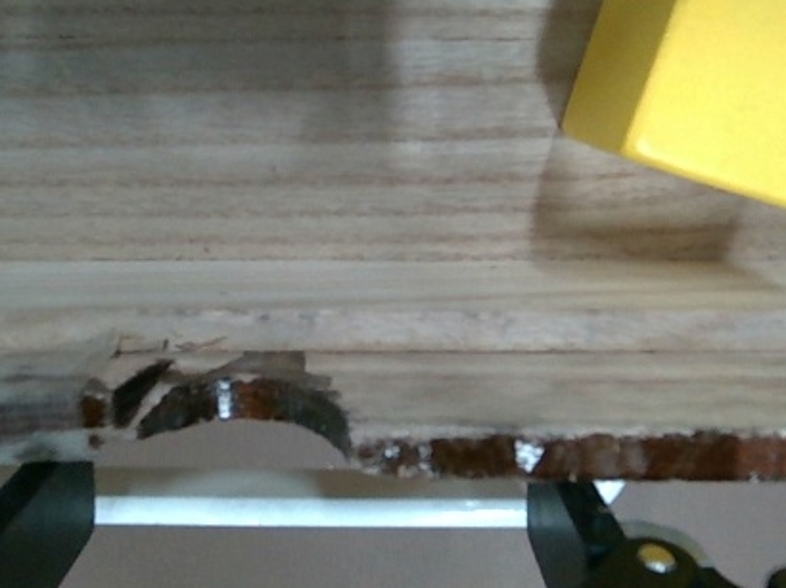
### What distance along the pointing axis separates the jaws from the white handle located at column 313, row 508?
Still 5.0 cm.

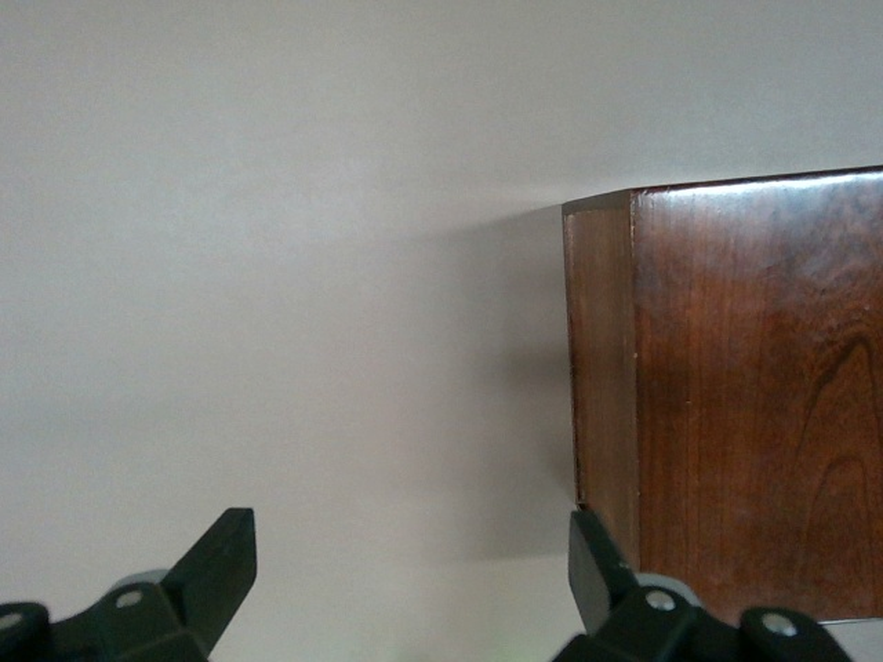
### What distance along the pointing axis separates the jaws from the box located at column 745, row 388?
Still 21.7 cm.

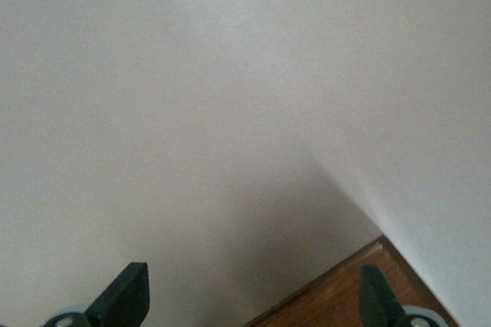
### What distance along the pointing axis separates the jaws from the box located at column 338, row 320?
Still 20.5 cm.

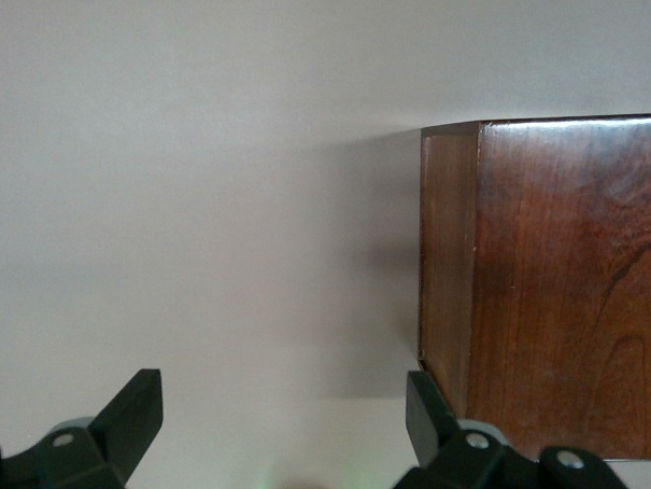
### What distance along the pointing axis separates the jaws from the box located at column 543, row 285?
Still 22.4 cm.

